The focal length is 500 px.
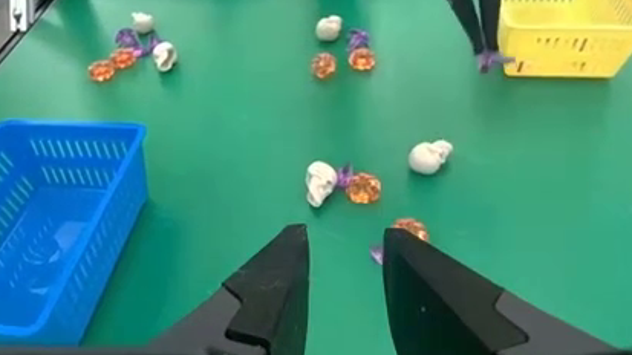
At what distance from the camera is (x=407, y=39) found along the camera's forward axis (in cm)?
48.8

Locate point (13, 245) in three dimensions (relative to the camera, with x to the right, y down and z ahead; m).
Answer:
(-0.207, 0.046, 0.331)

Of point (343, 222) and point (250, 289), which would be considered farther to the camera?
point (343, 222)

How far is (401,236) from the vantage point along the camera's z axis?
9.8 centimetres

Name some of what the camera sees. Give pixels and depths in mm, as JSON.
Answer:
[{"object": "yellow tray", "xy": [571, 11], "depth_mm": 507}]

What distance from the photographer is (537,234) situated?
326 millimetres

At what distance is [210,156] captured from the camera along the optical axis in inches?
15.30

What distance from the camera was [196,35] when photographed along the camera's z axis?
1.689 ft

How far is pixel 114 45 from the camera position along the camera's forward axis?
20.20 inches

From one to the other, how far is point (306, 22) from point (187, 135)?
19.8 centimetres

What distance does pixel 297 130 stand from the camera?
40.4 cm

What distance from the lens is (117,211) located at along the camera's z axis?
302 mm

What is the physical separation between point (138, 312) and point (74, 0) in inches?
18.26

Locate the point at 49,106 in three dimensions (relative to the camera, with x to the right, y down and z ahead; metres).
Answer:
(-0.246, -0.066, 0.445)

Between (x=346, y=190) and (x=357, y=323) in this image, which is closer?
(x=357, y=323)

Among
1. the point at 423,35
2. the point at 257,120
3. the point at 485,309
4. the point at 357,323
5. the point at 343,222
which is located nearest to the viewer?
the point at 485,309

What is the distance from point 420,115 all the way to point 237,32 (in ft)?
0.728

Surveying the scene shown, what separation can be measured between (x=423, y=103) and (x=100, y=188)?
0.875 feet
